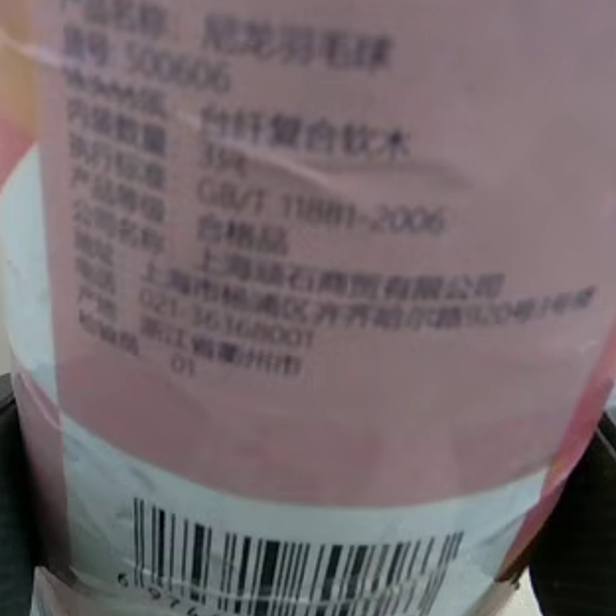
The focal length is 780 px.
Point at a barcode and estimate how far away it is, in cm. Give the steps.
Location: (241, 575)
Edges: (136, 556), (440, 586)
Apparent span = √((440 − 136)² + (586 − 556)²) = 305 px
Actual span ≈ 2.6 cm
Depth = focal length × actual span / apparent span = 780 × 2.6 / 305 = 6.6 cm
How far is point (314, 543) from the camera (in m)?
0.061
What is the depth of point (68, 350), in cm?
6.1
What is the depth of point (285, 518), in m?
0.060
